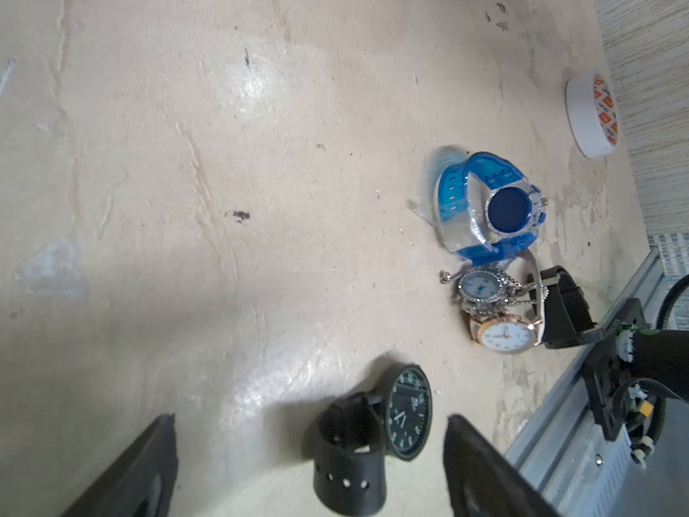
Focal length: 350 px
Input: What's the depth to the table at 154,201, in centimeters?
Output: approximately 11.3 centimeters
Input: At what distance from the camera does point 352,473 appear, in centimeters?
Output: approximately 12.0 centimeters
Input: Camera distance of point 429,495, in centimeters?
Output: approximately 19.2 centimeters
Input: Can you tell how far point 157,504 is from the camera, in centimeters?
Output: approximately 8.0 centimeters
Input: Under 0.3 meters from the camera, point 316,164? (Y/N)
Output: Y
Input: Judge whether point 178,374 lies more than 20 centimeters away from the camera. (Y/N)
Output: N
